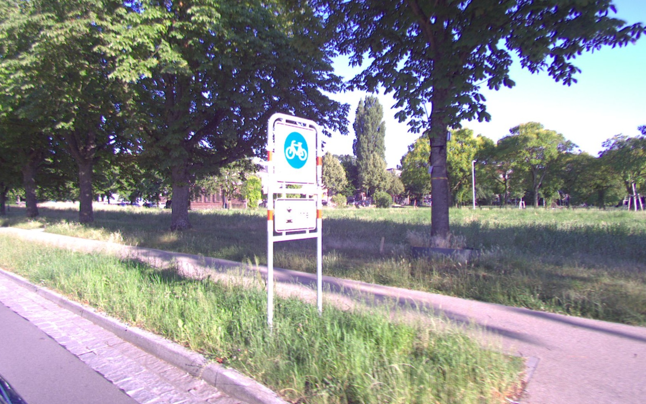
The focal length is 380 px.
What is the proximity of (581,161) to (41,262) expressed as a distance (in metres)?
45.2

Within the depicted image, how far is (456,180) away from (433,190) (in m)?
38.6

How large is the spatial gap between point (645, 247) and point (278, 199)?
69.2 meters

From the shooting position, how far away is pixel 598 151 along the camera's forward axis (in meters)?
38.1

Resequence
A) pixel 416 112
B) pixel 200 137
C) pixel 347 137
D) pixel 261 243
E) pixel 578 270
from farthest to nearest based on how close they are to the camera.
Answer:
pixel 347 137, pixel 200 137, pixel 261 243, pixel 416 112, pixel 578 270

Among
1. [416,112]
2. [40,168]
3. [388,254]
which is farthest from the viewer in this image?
[40,168]

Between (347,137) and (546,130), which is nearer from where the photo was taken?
(347,137)

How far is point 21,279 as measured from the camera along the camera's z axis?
722 centimetres

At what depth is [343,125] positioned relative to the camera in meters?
14.6

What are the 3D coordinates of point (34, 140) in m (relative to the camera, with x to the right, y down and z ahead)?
(-17.15, -3.52, 21.82)

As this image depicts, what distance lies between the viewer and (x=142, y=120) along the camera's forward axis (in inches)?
495

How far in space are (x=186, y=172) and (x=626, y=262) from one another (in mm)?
12903

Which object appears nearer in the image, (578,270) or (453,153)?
(578,270)

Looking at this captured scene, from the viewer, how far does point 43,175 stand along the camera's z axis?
27.4 m

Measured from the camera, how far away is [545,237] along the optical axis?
11.9 meters

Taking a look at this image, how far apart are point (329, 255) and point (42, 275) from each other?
5.93 meters

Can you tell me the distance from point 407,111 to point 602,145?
3952 centimetres

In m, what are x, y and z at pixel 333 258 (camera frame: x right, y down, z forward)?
(0.23, 1.23, 8.67)

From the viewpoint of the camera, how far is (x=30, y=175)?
85.6 feet

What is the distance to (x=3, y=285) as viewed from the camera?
7.37 meters

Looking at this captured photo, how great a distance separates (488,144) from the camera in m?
37.3

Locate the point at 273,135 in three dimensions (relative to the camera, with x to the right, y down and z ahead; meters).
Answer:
(-2.08, -2.67, 15.82)
